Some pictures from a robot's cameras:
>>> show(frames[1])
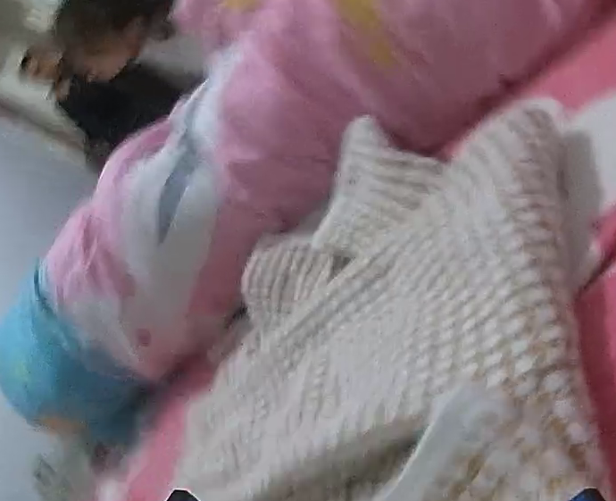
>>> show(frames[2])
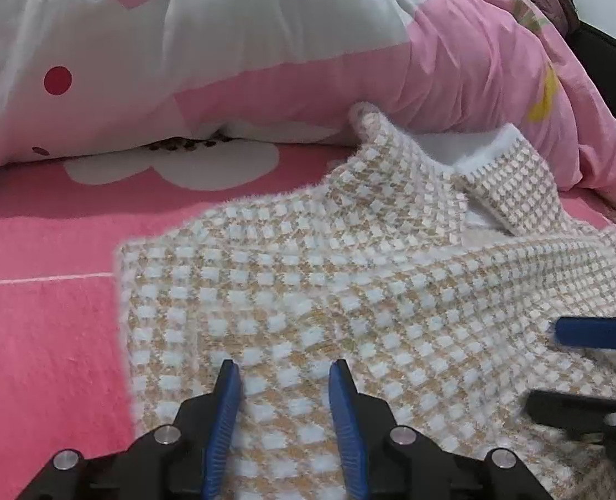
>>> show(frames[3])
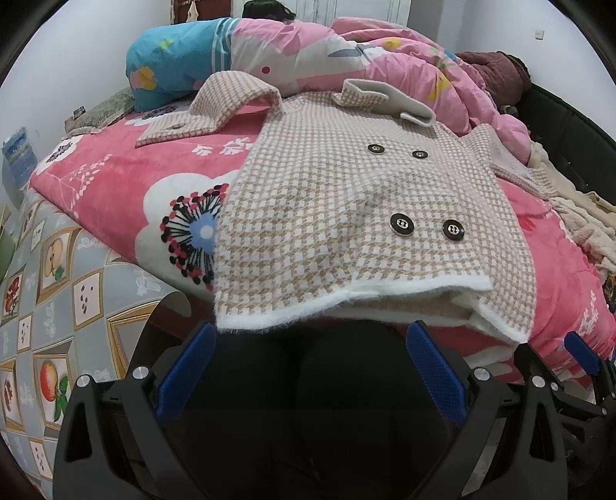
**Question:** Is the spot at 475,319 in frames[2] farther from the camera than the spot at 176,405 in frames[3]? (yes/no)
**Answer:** Yes

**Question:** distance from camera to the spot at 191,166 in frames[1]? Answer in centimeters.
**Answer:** Approximately 57.7 cm

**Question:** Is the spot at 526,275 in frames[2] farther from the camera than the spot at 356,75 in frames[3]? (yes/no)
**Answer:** No

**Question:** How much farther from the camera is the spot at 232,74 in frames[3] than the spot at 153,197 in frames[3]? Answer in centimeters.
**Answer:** Approximately 10.2 cm

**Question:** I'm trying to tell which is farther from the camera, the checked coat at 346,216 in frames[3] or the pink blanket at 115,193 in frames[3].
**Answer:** The pink blanket

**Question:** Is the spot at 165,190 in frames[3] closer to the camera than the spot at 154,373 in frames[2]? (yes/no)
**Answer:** No

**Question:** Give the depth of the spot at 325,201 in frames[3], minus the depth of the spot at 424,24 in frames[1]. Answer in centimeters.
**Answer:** -14.9 cm

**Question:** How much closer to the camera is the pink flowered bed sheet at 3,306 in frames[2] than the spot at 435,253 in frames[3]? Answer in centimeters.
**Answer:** 8.0 cm

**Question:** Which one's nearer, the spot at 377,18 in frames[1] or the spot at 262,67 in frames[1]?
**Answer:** The spot at 377,18 in frames[1]

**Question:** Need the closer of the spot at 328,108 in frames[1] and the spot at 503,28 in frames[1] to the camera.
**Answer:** The spot at 503,28 in frames[1]

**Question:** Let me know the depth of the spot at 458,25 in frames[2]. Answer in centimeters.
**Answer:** Approximately 24.3 cm

